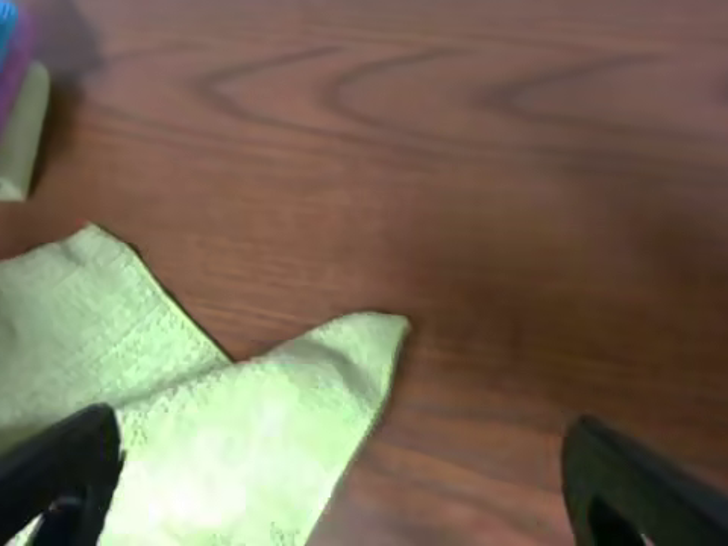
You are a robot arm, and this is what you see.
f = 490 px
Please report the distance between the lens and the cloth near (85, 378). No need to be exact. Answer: About 26 centimeters
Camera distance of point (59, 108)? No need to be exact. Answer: About 34 centimeters
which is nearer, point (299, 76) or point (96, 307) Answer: Point (96, 307)
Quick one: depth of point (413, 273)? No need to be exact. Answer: About 26 centimeters
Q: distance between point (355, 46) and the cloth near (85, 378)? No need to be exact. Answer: About 27 centimeters
